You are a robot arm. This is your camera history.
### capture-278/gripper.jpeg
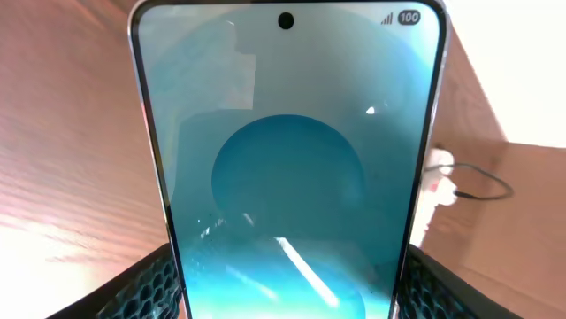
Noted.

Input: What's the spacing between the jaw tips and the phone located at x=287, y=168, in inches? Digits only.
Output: 1.5
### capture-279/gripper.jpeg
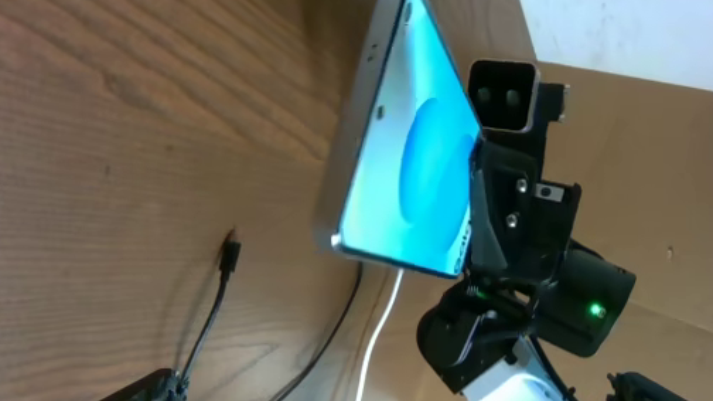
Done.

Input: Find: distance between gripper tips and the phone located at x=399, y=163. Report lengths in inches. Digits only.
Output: 2.5
